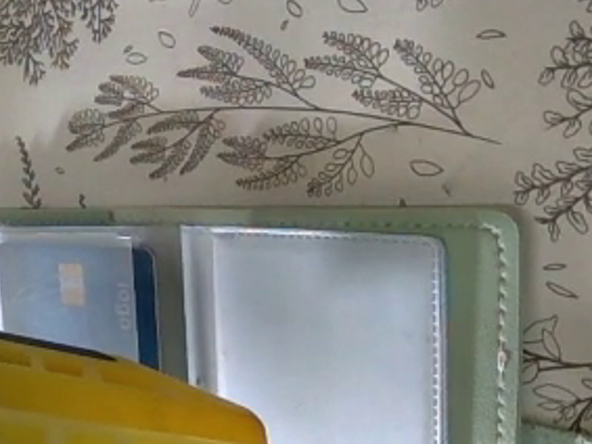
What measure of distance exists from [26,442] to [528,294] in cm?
9.7

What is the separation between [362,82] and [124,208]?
71 mm

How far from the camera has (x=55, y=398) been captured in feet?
0.476

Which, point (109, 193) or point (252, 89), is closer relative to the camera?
point (252, 89)

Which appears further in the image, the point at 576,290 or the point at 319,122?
the point at 319,122

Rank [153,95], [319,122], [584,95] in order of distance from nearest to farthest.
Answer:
[584,95] → [319,122] → [153,95]

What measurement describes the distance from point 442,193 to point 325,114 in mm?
30

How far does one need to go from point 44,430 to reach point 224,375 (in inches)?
2.88

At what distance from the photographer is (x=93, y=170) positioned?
21.1cm

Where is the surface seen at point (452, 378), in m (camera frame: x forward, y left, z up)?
(0.162, -0.030, -0.030)

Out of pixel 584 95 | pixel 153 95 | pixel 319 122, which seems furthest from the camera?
pixel 153 95

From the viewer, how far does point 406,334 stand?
0.543 feet

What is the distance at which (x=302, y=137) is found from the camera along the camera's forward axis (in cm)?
18.1

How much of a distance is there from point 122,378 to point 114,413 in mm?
11

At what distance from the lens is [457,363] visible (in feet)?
0.528

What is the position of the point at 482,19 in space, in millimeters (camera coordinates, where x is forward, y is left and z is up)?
(160, -34, 37)

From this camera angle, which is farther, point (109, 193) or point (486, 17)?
point (109, 193)

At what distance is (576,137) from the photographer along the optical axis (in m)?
0.155

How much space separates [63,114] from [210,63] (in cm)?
4.9

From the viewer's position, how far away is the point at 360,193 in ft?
0.577

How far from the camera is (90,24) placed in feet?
0.678

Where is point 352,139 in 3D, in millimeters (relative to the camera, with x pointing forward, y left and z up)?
(175, -11, 17)

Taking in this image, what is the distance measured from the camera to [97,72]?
207 millimetres
